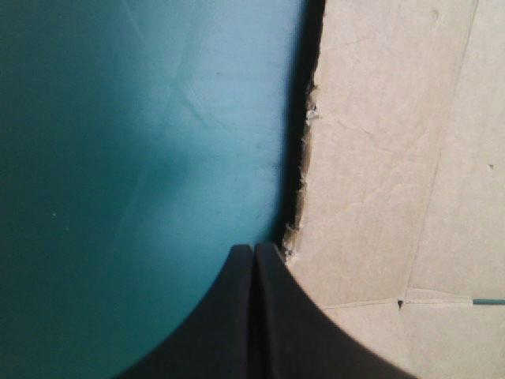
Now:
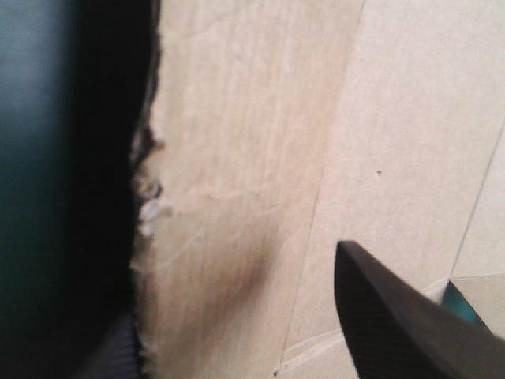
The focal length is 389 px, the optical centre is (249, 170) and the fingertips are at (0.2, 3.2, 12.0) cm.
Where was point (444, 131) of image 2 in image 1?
out of view
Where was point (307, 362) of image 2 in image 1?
[427, 309]
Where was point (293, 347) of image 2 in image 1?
[416, 290]
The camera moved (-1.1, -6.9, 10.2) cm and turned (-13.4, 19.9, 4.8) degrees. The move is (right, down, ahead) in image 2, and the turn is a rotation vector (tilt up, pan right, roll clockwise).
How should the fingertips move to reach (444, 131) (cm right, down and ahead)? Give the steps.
In image 1: out of view, so can't triangulate
Depth by eye ≈ 18.9 cm
Right of the camera = (x − centre x) × depth / focal length = (444 − 249) × 18.9 / 389 = 9.5 cm
Down from the camera = (y − centre y) × depth / focal length = (131 − 170) × 18.9 / 389 = -1.9 cm
From the fingertips = (right, down, depth) − fingertips = (9.5, -1.9, 18.9) − (0.2, 3.2, 12.0) = (9.3, -5.1, 6.9) cm
Would the fingertips close on that exact spot? no
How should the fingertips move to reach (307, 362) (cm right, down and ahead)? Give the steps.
In image 1: (427, 309)
Lens distortion: small
Corrected for the turn = (427, 309) rotated by (13.4, -19.9, -4.8) degrees = (282, 197)
Disparity in y = 197 − 362 = -165 px
Pixels from centre = 197 − 170 = 27 px
Depth = (focal length × move down − pixels from centre × move ahead) / disparity = (389 × (-6.9) − 27 × 10.2) / (-165) = (-2684.1 − 275.4) / (-165) = -2959.5 / (-165) = 17.9 cm
Right of the camera ≈ 2.6 cm
Down from the camera ≈ 8.7 cm
From the fingertips = (right, down, depth) − fingertips = (2.6, 8.7, 17.9) − (0.2, 3.2, 12.0) = (2.4, 5.5, 5.9) cm
Would the fingertips close on that exact spot? no
